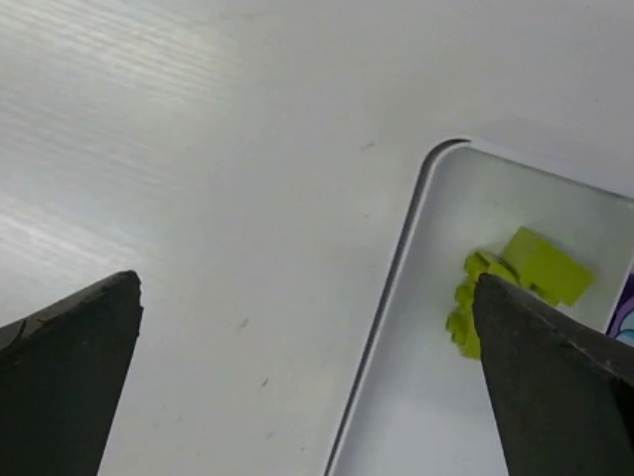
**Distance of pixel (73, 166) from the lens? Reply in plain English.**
The camera sees pixel (73, 166) at a depth of 30.1 cm.

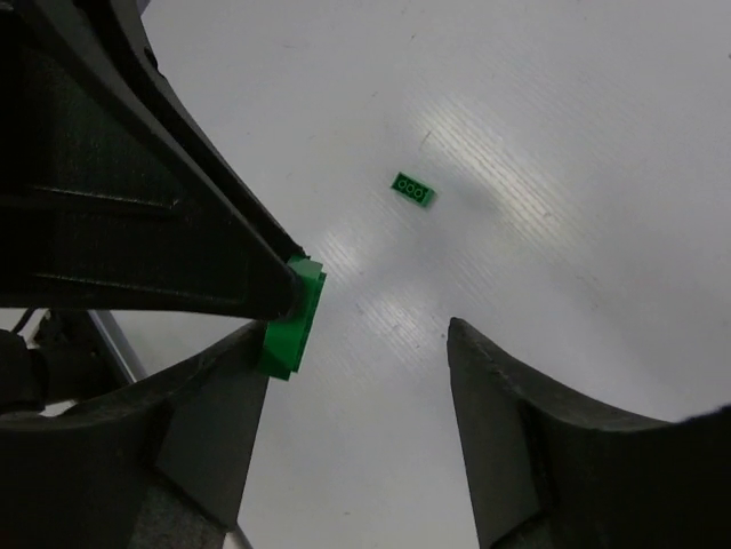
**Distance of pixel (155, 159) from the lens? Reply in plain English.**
The camera sees pixel (155, 159) at a depth of 10.4 cm.

